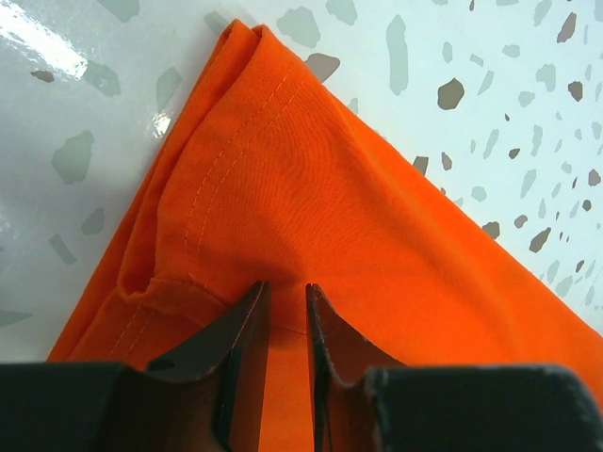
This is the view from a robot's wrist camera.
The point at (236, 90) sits 127 mm from the camera.
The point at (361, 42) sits 151 mm from the camera.
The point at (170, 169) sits 125 mm from the camera.
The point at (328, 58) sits 145 mm from the camera.
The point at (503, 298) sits 239 mm from the camera.
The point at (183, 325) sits 142 mm from the camera.
